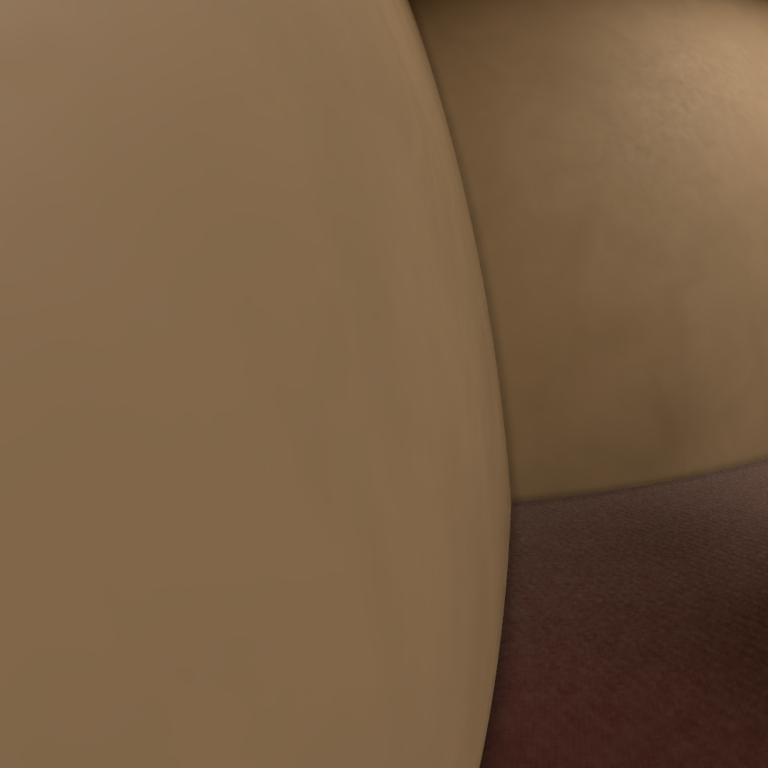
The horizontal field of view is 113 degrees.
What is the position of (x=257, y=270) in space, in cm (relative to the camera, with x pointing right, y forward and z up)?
(-3.4, 9.7, 3.0)

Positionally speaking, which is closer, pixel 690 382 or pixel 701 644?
pixel 701 644

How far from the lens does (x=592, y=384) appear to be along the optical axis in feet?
4.709

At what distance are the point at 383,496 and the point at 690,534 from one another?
1.238m

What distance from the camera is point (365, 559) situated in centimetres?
13.6

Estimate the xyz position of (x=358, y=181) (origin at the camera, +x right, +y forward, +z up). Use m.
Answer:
(-0.013, 0.187, 0.107)

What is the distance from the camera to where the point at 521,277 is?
1.509 m

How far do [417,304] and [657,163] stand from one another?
1.820 m

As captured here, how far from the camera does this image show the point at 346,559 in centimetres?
12.2

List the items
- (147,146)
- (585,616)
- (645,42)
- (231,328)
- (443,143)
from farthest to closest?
1. (645,42)
2. (443,143)
3. (585,616)
4. (231,328)
5. (147,146)

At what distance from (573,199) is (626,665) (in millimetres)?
1646

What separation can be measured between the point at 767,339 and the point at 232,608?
2061mm

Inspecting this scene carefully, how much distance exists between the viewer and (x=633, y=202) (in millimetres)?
1320

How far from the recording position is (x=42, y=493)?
0.038m

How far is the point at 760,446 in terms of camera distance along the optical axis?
1.161 meters

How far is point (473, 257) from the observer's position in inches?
45.42

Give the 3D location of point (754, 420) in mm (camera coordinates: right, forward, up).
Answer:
(1649, 1173, -162)

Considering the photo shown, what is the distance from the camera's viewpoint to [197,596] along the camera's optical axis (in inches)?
2.43

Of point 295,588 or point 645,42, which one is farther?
point 645,42

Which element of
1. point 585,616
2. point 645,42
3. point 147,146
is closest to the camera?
point 147,146

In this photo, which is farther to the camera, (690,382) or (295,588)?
(690,382)

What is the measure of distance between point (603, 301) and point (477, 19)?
1.733 m

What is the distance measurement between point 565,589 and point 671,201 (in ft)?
5.285
